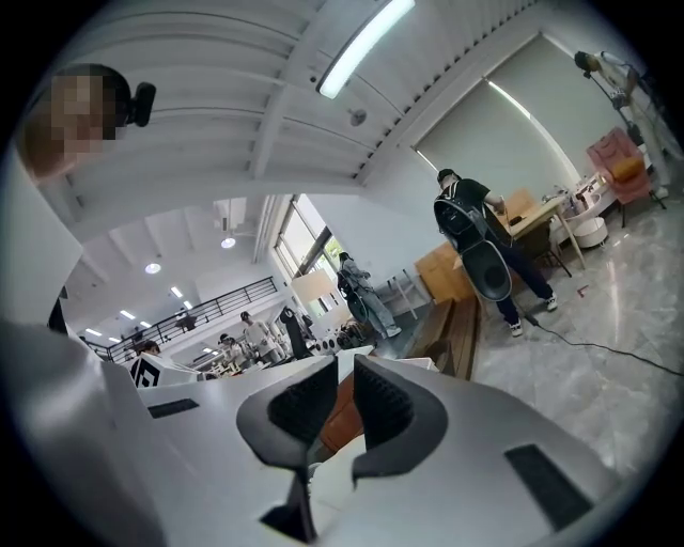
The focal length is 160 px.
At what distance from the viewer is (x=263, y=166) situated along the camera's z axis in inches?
58.92

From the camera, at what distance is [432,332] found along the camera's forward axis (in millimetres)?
1876

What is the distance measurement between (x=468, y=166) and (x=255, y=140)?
2949 millimetres

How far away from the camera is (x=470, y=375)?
1070mm

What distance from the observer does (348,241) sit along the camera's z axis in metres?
3.75

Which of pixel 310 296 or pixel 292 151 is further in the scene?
pixel 310 296

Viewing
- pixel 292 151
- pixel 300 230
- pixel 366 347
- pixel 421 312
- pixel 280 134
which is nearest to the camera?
pixel 366 347

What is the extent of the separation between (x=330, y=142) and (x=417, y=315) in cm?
302.9

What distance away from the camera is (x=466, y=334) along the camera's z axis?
1522 millimetres

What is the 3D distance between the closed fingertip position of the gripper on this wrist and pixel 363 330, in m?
3.27

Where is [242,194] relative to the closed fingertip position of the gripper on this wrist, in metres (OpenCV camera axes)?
(-1.222, -1.007, 1.481)

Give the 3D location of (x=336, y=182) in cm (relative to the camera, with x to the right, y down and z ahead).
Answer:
(-18.0, -163.8, 257.7)

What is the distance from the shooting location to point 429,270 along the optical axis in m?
2.65

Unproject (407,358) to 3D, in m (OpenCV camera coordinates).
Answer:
(0.710, 0.959, 1.685)

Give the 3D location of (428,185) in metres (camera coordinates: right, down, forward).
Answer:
(1.366, -1.518, 2.325)

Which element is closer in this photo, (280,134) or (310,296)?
(280,134)

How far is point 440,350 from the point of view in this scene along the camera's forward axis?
0.84m

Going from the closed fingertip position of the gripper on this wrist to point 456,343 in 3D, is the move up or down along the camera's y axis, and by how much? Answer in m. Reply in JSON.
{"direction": "down", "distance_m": 0.698}

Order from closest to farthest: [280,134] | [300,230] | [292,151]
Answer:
[280,134] < [292,151] < [300,230]

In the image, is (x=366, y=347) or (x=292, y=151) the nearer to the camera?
(x=366, y=347)

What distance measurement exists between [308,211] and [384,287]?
11.423 feet

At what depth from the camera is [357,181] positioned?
3046mm

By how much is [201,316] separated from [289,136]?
646.6 cm

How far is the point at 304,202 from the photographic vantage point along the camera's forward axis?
15.967 feet

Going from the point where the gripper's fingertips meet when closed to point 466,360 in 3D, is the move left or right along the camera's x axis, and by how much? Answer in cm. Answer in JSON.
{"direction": "right", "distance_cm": 112.3}

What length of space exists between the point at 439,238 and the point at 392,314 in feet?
5.71

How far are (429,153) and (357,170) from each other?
1379 millimetres
